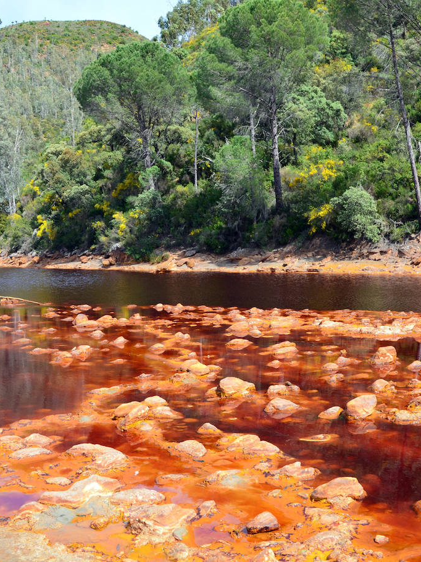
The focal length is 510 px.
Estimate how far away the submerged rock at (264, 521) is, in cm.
546.9
